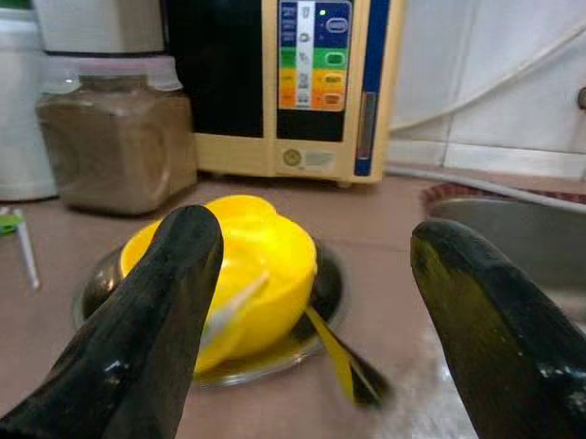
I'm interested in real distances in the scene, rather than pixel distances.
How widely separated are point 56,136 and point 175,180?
4.30 inches

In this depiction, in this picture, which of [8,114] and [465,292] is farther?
[8,114]

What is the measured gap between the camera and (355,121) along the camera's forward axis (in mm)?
391

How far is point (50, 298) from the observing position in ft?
0.85

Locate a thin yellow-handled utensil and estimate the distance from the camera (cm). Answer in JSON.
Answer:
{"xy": [336, 358], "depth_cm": 18.4}

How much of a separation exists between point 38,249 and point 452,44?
1.705ft

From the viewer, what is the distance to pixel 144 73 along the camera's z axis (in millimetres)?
330

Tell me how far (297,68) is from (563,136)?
0.39m

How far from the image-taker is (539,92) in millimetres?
494

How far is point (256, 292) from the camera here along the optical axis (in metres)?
0.19

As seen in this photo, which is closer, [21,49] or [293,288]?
[293,288]

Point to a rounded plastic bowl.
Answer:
(237,265)

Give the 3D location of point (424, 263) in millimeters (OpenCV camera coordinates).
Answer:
(33, 11, 96)

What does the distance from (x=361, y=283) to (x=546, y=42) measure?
0.42 meters

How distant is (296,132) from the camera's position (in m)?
0.40

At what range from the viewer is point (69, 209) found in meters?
0.38

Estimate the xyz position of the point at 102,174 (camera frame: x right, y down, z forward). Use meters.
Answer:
(-0.173, -0.041, 0.343)

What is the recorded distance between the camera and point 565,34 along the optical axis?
1.512 ft

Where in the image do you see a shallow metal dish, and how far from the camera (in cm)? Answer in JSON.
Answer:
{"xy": [273, 358], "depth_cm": 18.7}

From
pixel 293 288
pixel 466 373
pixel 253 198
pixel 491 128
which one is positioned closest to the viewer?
pixel 466 373
